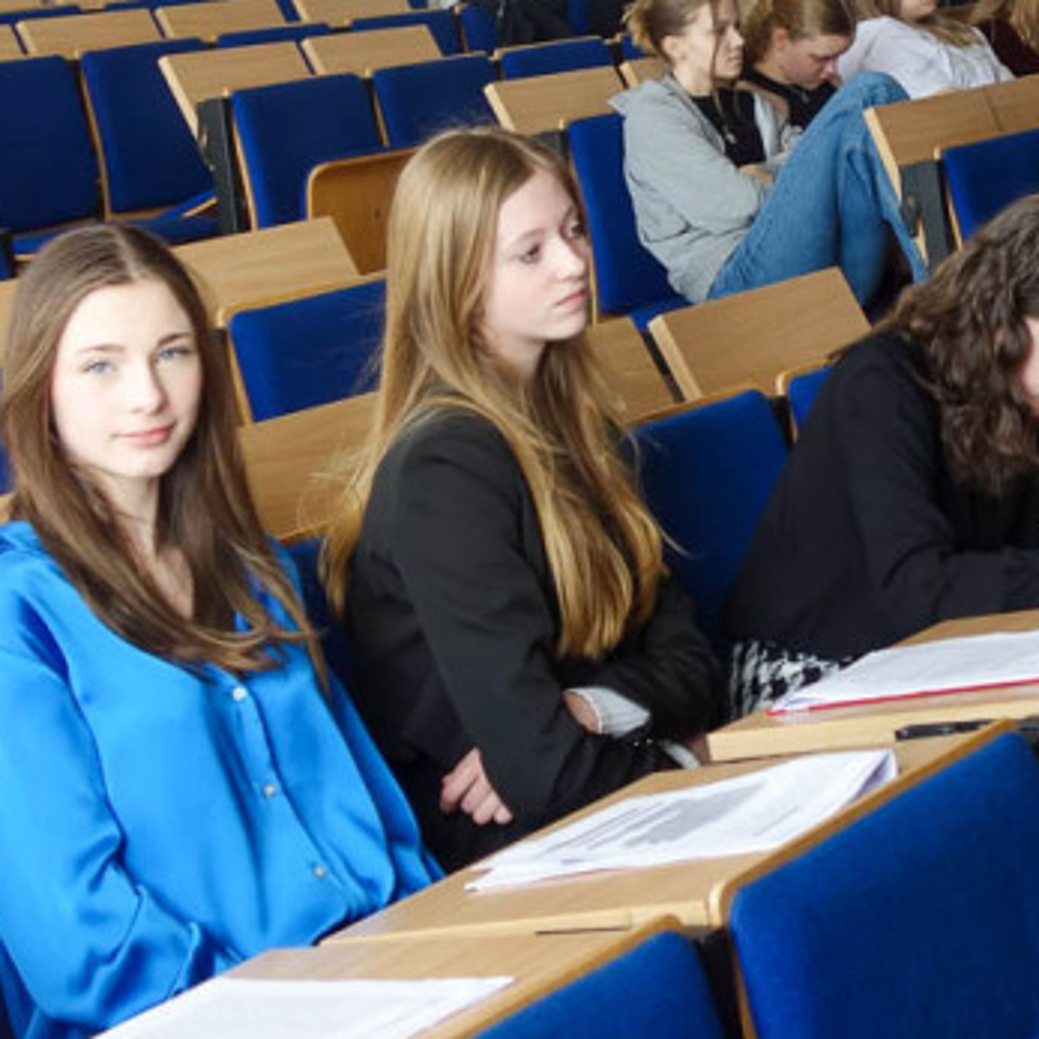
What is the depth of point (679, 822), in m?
2.18
